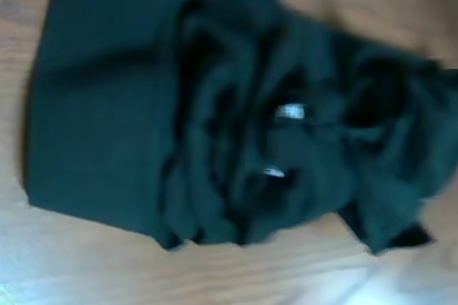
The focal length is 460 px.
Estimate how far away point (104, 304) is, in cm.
26.7
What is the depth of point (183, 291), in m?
0.302
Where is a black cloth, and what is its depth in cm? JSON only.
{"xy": [229, 121], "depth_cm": 25.0}
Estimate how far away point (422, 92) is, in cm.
33.1
